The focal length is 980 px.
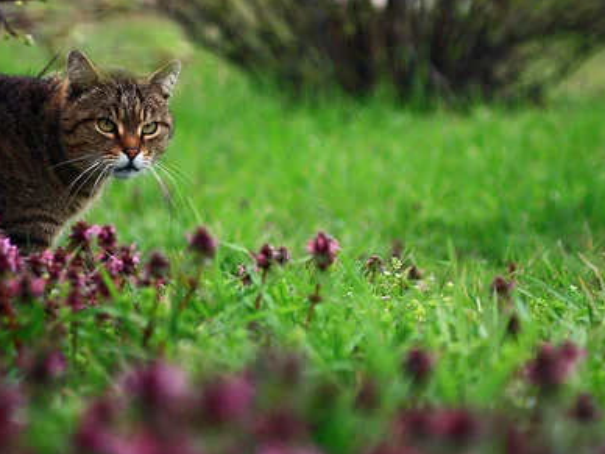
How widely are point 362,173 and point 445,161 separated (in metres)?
0.52

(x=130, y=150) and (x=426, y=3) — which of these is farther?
(x=426, y=3)

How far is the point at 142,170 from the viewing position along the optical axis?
3077 millimetres

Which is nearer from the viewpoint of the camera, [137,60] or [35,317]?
[35,317]

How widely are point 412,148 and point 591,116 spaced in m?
1.53

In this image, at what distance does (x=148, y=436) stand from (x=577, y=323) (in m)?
1.60

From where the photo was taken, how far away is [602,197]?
4.45 metres

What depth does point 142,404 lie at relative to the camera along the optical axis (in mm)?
1460

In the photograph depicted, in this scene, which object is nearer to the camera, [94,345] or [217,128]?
[94,345]

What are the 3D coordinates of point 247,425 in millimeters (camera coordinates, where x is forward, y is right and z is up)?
(1466, -83, -296)

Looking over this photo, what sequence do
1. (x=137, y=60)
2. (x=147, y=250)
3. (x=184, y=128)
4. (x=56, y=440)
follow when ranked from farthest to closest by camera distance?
1. (x=137, y=60)
2. (x=184, y=128)
3. (x=147, y=250)
4. (x=56, y=440)

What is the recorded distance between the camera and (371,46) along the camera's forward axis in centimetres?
674

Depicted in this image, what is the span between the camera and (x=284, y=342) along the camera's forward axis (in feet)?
7.19

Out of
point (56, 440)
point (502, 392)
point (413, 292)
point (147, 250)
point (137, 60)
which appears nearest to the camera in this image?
point (56, 440)

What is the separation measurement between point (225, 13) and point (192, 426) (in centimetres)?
559

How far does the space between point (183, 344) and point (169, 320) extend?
0.61 feet

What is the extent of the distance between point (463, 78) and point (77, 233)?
504cm

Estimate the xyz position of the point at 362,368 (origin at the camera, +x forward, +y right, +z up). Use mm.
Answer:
(2120, 130, -307)

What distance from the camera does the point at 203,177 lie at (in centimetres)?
513

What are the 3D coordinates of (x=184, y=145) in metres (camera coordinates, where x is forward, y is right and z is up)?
(5.66, -0.68, 0.47)

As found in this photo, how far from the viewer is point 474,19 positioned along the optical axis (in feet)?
22.2

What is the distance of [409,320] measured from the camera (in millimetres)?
2408

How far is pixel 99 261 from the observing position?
2.62 meters
